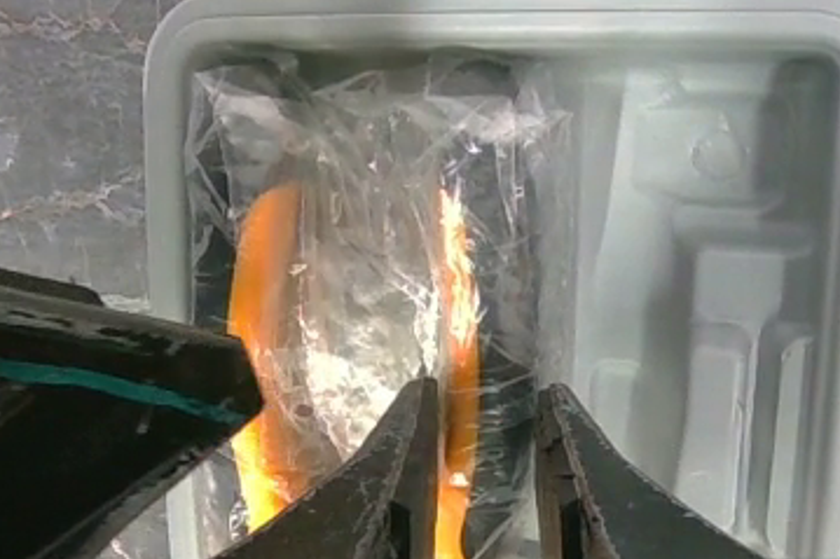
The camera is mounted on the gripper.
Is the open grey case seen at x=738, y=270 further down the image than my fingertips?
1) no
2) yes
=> 1
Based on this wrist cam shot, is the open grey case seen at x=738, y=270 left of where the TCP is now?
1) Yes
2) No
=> 2
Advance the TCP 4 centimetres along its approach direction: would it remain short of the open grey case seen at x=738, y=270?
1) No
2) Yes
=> 1
